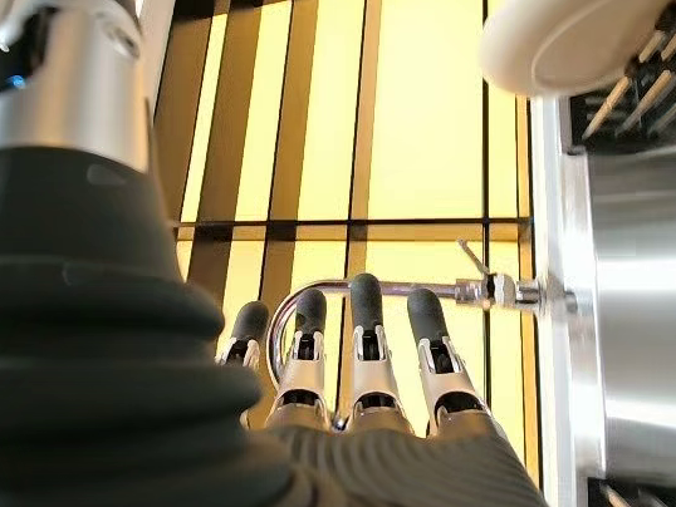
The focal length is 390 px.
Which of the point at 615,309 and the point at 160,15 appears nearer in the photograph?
the point at 615,309

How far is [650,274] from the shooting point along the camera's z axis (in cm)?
41.5

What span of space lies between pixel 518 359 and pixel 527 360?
0.037 feet

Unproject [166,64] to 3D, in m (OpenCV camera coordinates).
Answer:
(-0.393, -0.435, 0.879)

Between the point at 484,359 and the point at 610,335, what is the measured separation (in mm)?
202

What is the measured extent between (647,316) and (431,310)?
39.7cm

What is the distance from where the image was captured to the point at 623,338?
0.417 metres

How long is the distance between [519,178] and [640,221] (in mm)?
228

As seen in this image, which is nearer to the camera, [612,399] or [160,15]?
[612,399]

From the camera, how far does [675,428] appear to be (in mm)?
389

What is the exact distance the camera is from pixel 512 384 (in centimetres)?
58.5

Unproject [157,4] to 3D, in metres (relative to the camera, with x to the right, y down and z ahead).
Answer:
(-0.402, -0.558, 0.851)

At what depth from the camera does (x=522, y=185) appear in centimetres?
63.1

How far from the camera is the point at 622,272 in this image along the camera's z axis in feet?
1.398

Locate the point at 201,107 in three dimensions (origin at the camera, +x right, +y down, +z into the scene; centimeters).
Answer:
(-33.0, -35.7, 93.3)

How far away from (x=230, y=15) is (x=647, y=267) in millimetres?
998

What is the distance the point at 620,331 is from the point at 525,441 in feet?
0.766

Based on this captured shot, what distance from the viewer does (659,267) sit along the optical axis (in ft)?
1.353

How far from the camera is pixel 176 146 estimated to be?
890 mm

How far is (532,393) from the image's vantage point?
57.5cm
